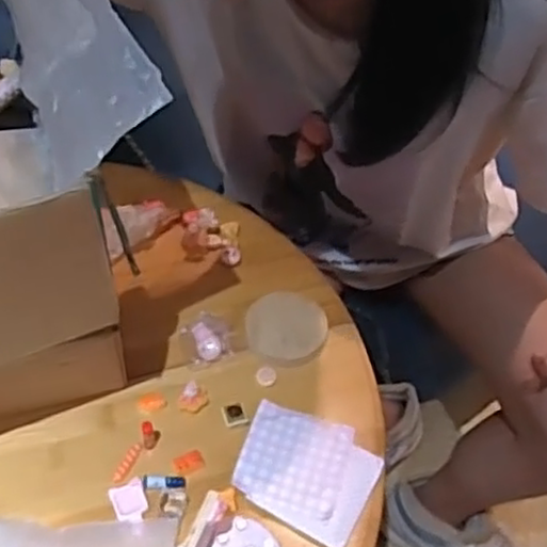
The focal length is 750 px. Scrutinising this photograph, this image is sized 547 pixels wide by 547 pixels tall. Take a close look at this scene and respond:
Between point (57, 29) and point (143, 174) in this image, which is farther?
point (143, 174)

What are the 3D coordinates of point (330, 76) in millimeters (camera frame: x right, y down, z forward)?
(47, -163, 615)

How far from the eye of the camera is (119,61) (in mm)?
461

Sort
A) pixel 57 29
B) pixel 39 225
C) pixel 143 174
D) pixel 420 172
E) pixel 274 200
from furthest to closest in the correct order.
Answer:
pixel 274 200, pixel 143 174, pixel 420 172, pixel 57 29, pixel 39 225

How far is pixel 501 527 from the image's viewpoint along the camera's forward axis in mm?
1016

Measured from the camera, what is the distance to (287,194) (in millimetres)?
821

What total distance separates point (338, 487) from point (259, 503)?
0.198 ft

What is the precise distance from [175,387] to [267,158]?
0.305 m

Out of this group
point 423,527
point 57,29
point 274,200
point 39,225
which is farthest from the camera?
point 423,527

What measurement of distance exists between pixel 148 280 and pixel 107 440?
0.153 metres

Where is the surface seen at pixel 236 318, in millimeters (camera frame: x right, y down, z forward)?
(-33, 39, 656)

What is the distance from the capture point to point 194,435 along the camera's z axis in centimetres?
60.2

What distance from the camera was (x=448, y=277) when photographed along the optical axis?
0.875 metres

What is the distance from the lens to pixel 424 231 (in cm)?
77.2

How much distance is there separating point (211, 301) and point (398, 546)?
53.5 centimetres

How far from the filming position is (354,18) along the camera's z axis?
21.91 inches

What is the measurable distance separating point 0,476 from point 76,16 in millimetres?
341

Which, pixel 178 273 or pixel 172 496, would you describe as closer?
pixel 172 496

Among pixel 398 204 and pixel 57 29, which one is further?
pixel 398 204

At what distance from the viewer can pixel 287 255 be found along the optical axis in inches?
27.56

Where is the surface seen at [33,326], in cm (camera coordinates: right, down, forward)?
(-15.1, 3.3, 47.1)

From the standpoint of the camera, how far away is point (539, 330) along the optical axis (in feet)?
2.350

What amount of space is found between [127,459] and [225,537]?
0.330 ft
